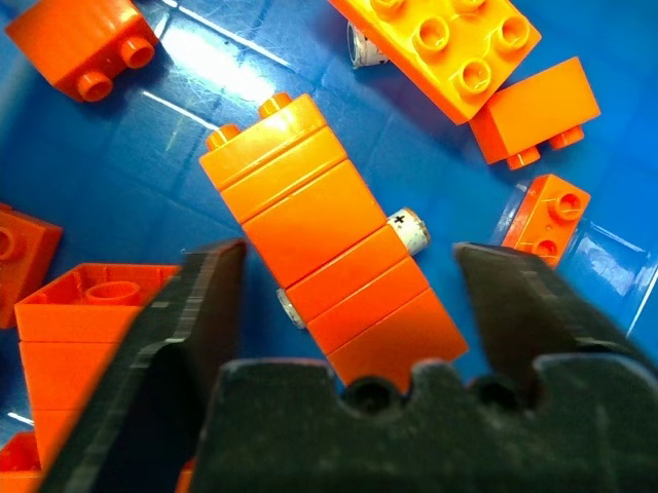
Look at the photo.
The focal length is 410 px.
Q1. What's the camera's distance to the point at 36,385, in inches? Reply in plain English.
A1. The point at 36,385 sits 3.2 in from the camera.

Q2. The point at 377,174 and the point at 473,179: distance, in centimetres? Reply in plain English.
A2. Between the point at 377,174 and the point at 473,179, the distance is 3.0 cm.

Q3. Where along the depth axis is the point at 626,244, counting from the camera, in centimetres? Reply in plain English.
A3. The camera sees the point at 626,244 at a depth of 13.1 cm.

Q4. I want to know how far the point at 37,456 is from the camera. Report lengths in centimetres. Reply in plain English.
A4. The point at 37,456 has a depth from the camera of 10.3 cm.

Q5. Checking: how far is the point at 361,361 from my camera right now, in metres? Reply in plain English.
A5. The distance from the camera to the point at 361,361 is 0.095 m.

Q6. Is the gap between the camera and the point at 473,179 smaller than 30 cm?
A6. yes

